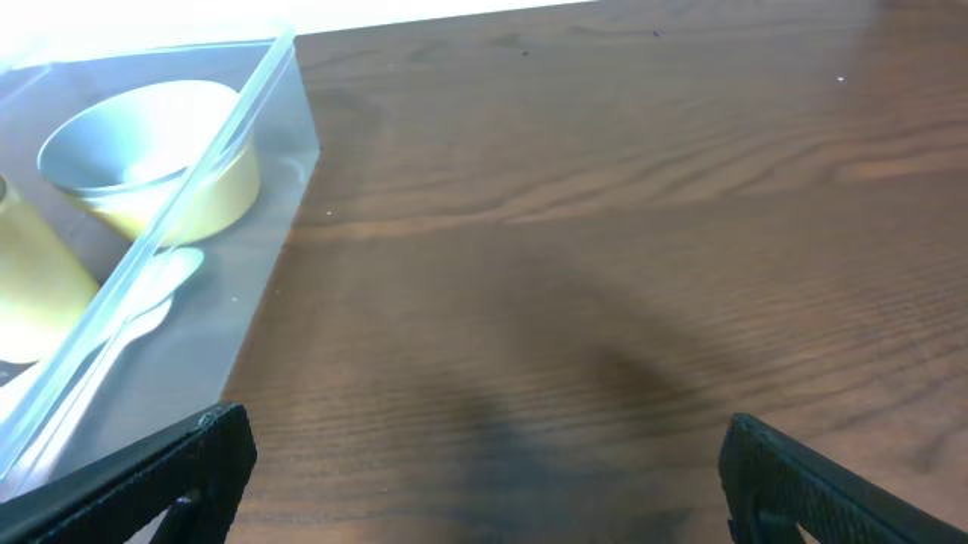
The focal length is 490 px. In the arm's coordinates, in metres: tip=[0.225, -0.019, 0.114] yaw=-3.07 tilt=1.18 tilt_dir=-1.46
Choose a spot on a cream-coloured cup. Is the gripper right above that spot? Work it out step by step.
Cream-coloured cup: pixel (27, 259)
Going straight down, the gripper lands: below the image
Offset right in the image ≈ -0.220 m
Offset up in the image ≈ 0.120 m
Image right, in the arm's axes = (cos(yaw), sin(yaw)) = (cos(-3.07), sin(-3.07)) = (-0.997, -0.072)
Image up, in the arm's axes = (-sin(yaw), cos(yaw)) = (0.072, -0.997)
Move = offset right × image right + offset up × image up = -0.220 × (-0.997, -0.072) + 0.120 × (0.072, -0.997) = (0.228, -0.104) m
New position = tip + move = (0.225, -0.019) + (0.228, -0.104) = (0.453, -0.123) m
Distance to move = √(0.228² + (-0.104)²) = 0.251 m
Lined up (within 0.02 m)? 0.251 ≥ 0.02, so no
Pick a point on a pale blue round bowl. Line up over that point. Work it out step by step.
Pale blue round bowl: pixel (148, 148)
Going straight down, the gripper lands: below the image
Offset right in the image ≈ -0.248 m
Offset up in the image ≈ 0.261 m
Image right, in the arm's axes = (cos(yaw), sin(yaw)) = (cos(-3.07), sin(-3.07)) = (-0.997, -0.072)
Image up, in the arm's axes = (-sin(yaw), cos(yaw)) = (0.072, -0.997)
Move = offset right × image right + offset up × image up = -0.248 × (-0.997, -0.072) + 0.261 × (0.072, -0.997) = (0.266, -0.242) m
New position = tip + move = (0.225, -0.019) + (0.266, -0.242) = (0.491, -0.261) m
Distance to move = √(0.266² + (-0.242)²) = 0.360 m
Lined up before moving (within 0.02 m)? 0.360 ≥ 0.02, so no
